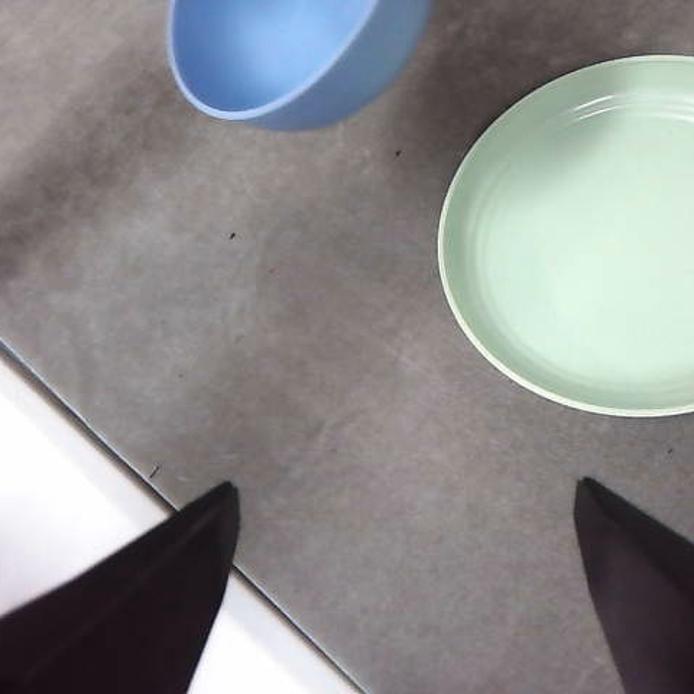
Starting from the middle of the photo, should the arm slide right or left to avoid the green plate at pixel 649,223?
Answer: left
For the quickest grab of the green plate at pixel 649,223, should the gripper parked at the right or left edge of the picture be used?
Answer: right
